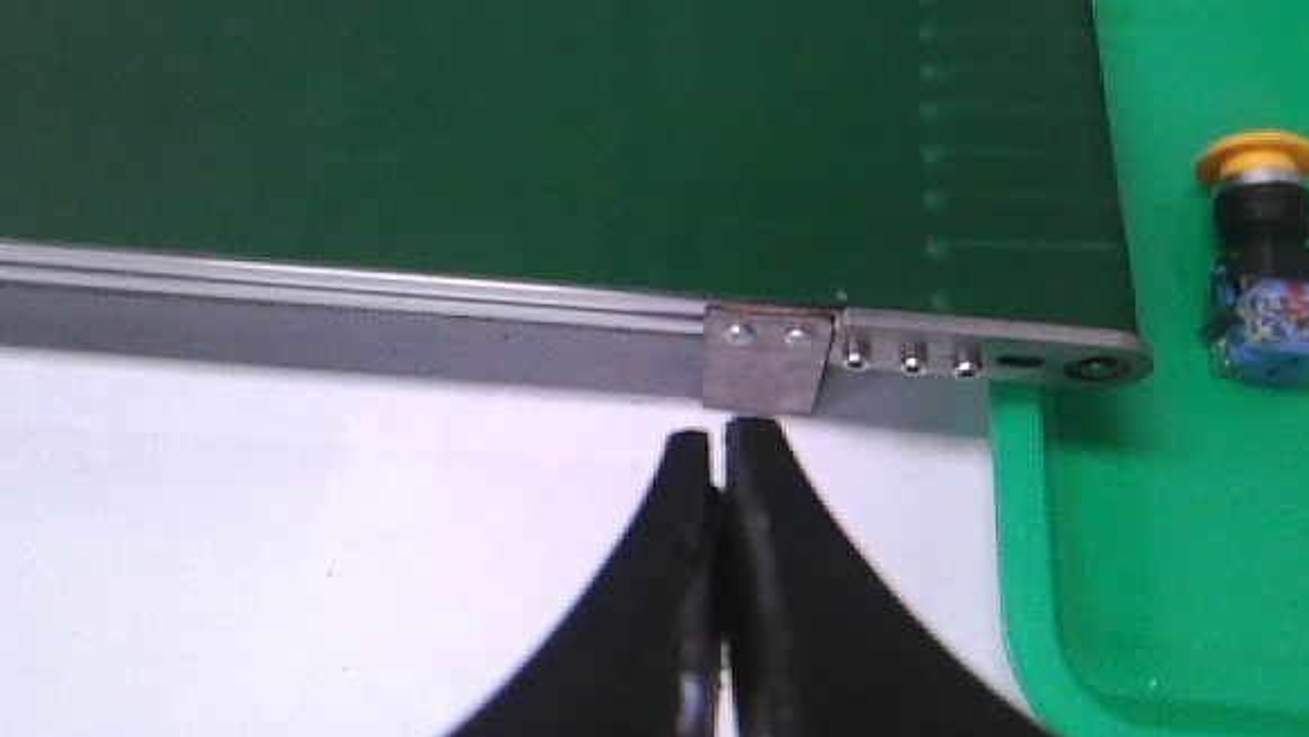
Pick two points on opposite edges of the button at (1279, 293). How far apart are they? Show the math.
True size: about 7.4 cm
Edges: (1272, 131), (1283, 383)
Size in pixels = sqrt((1283 - 1272)^2 + (383 - 131)^2) = 252 px
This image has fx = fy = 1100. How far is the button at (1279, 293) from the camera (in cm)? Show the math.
Depth = focal length * true size / size in pixels = 1100 * 7.4 / 252 = 32.3 cm
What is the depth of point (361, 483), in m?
0.322
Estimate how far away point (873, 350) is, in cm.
28.1
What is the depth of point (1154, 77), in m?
0.384
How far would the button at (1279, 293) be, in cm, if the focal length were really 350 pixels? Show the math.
Depth = focal length * true size / size in pixels = 350 * 7.4 / 252 = 10.3 cm
